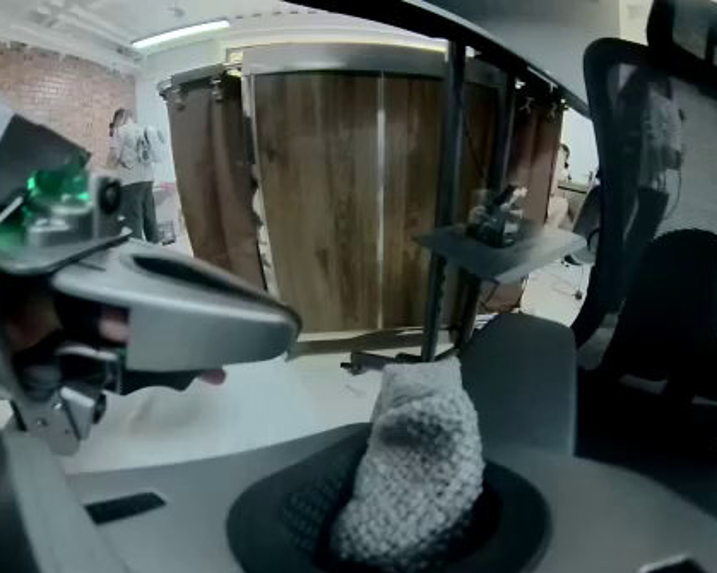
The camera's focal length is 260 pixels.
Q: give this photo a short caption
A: gripper beside a grey knitted item
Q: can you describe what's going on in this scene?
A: a grey gripper reaches in from the left, near a fuzzy grey knitted item resting in a dark, round, hollow-looking spot on a grey surface. behind it are wood-look panels with brown curtains, a stand with a small shelf, and a black mesh office chair on the right. a person is standing in the background near a brick wall.
Q: Give me the range from the camera to the wood-panelled wall at <344, 190>.
A: Maybe 70.6 centimeters.
Q: The spot at pixel <329, 88> and the spot at pixel <250, 214>: how much farther off is the second one?
A: My estimate is 17.0 centimeters.
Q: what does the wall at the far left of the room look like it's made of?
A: reddish brick
Q: What's the camera-distance offset of the spot at pixel <471, 216> beyond the spot at pixel <622, 257>?
A: 27.9 centimeters.
